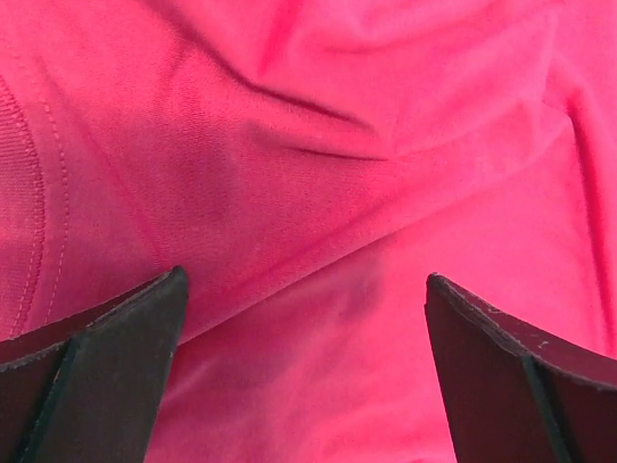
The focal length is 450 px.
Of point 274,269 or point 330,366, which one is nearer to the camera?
point 274,269

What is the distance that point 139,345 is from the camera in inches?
4.56

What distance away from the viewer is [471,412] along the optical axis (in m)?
0.102

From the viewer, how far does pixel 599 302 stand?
0.941 feet

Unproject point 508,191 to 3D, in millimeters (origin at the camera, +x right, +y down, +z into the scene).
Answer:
(101, -20, 223)

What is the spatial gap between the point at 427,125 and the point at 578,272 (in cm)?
15.8

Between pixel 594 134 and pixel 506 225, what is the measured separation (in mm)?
76

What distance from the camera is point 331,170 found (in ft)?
0.554

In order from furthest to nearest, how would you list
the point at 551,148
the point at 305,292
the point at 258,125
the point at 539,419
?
the point at 551,148 → the point at 305,292 → the point at 258,125 → the point at 539,419

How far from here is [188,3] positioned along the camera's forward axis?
133mm

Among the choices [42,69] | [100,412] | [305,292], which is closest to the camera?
[100,412]

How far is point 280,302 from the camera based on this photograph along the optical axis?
0.569 ft

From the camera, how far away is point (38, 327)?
134mm

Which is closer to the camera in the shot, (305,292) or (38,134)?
(38,134)

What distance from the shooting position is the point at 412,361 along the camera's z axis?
209 mm

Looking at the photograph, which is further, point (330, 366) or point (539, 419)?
point (330, 366)

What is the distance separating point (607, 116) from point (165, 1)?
238 millimetres

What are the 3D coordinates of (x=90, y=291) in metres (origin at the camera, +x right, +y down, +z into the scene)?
(-0.068, 0.019, 0.140)

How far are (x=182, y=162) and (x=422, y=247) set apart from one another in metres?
0.113

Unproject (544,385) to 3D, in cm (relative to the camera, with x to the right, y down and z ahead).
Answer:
(3.7, 2.4, 6.8)

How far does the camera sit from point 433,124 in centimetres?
18.4

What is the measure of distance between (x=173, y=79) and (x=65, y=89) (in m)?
0.030

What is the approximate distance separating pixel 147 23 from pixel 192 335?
10.1 centimetres
